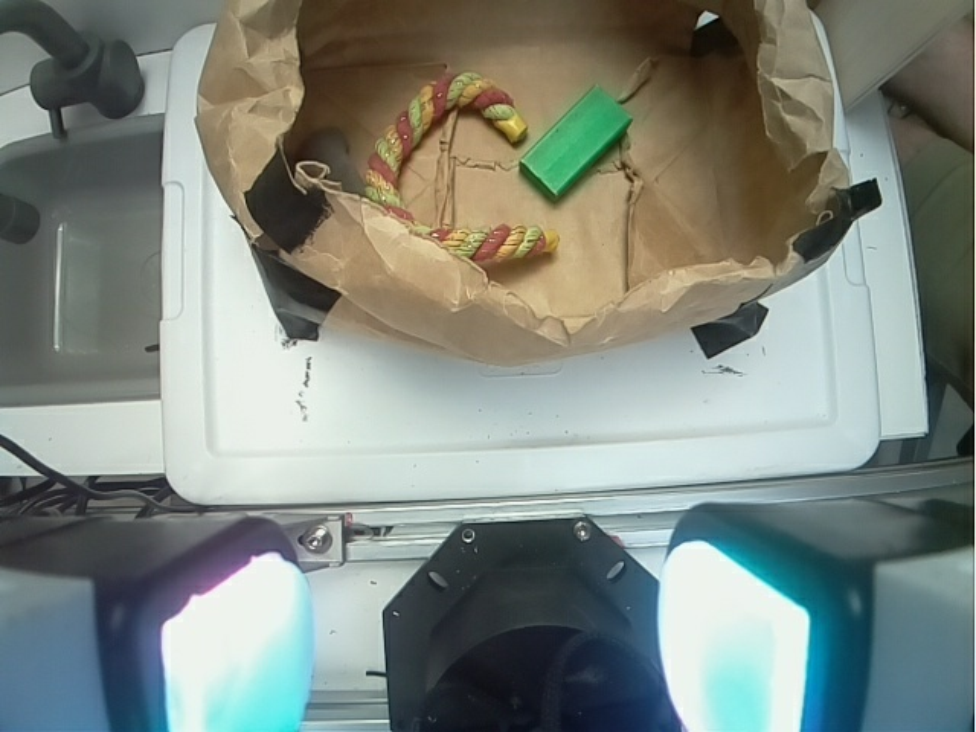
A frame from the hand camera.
Would the block at pixel (574, 141) make it through a 3 inches-wide passage?
(1) No (2) Yes
Answer: (2) Yes
